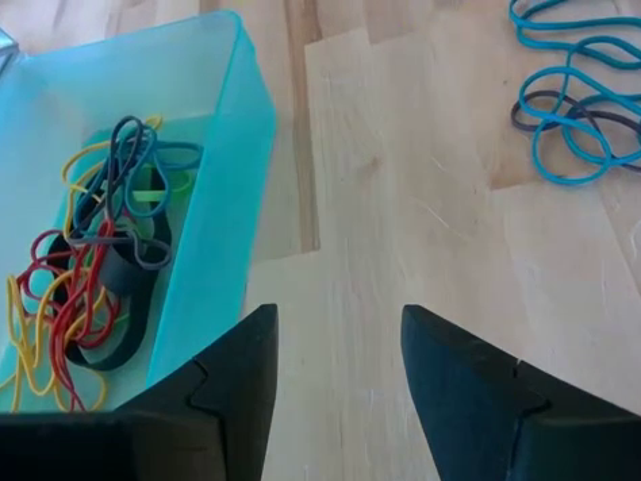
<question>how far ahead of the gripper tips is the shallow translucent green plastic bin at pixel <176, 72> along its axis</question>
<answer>Roughly 197 mm.</answer>
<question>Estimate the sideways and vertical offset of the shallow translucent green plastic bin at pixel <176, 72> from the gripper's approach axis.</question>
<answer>Left 89 mm; up 65 mm.</answer>
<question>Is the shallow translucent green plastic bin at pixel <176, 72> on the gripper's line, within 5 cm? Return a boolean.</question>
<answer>False</answer>
